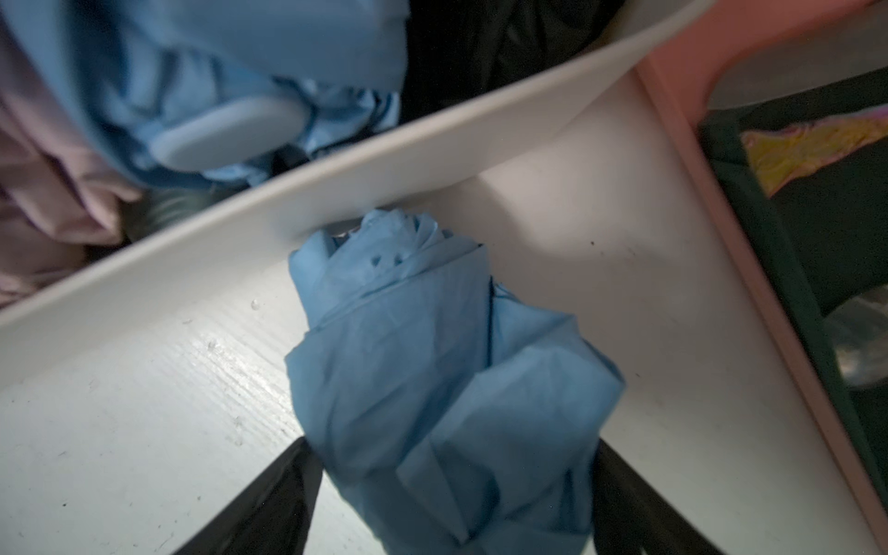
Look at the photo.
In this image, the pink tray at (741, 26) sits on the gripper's right.
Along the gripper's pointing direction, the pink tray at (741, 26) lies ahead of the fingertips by 9.7 cm.
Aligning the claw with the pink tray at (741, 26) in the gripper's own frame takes 12.2 cm right and 11.6 cm up.
